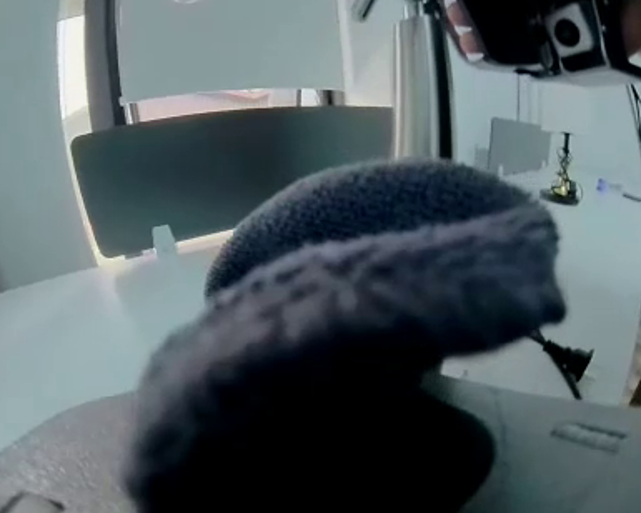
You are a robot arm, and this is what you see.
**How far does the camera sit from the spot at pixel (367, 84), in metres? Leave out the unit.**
0.781

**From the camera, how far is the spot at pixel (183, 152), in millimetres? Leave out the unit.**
412

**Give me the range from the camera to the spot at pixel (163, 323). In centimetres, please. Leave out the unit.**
28.6

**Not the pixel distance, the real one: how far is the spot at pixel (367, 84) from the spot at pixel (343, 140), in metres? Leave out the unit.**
0.438

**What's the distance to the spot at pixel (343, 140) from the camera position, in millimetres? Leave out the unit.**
549

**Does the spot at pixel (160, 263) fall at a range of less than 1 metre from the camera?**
yes

